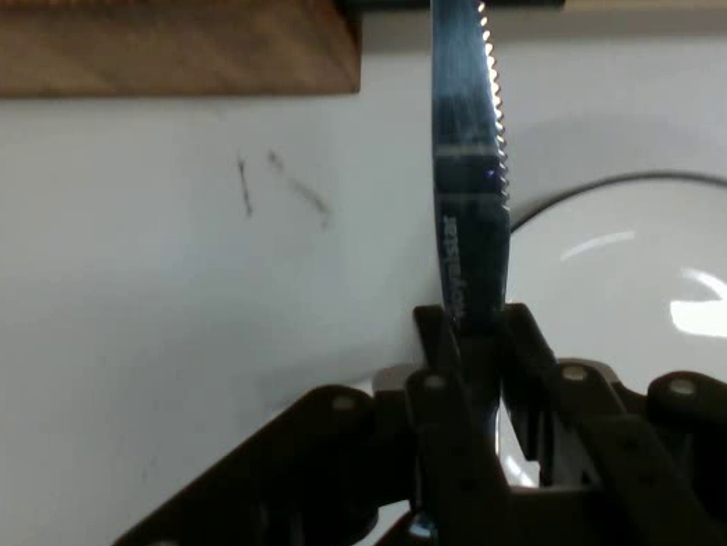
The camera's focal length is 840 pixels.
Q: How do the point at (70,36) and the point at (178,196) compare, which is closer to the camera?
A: point at (70,36)
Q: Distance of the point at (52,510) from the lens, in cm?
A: 40.1
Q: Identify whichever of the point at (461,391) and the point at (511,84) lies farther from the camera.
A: point at (511,84)
